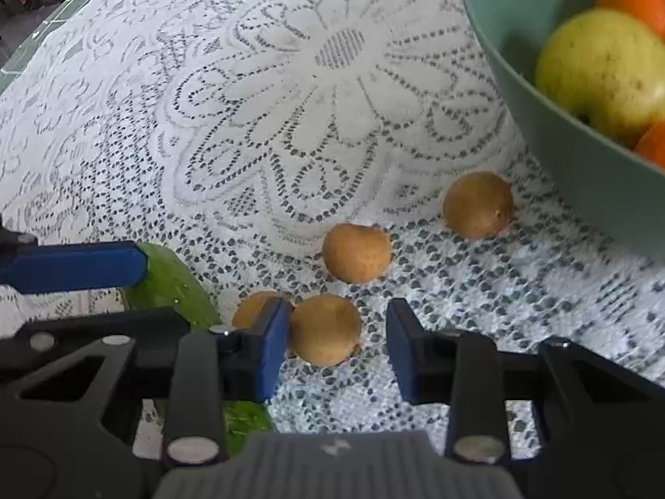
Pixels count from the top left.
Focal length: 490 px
If someone pokes the left side of the small brown fruit at pixel (476, 205) from the camera's perspective, does it slide closer or farther with respect to the yellow-green fruit at pixel (603, 65)?
(A) farther
(B) closer

B

Tap the yellow-green fruit at pixel (603, 65) on its side nearest the small brown fruit at pixel (476, 205). Does it scoot left or right as the camera sees it?
(A) left
(B) right

B

